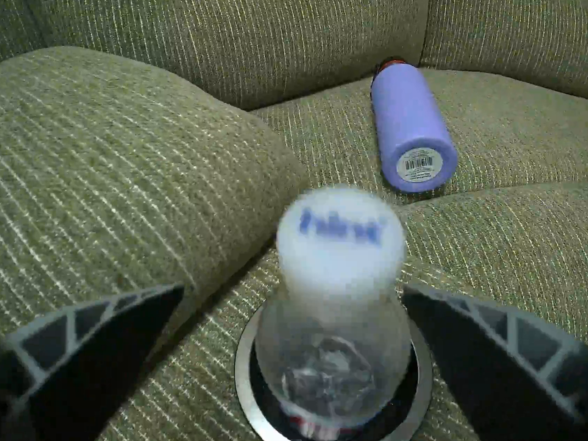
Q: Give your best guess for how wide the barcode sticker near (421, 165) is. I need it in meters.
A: 0.045 m, roughly.
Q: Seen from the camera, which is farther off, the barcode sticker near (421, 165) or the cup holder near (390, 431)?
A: Farther: the barcode sticker
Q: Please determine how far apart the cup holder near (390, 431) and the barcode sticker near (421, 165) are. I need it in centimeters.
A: Close to 24.2 cm.
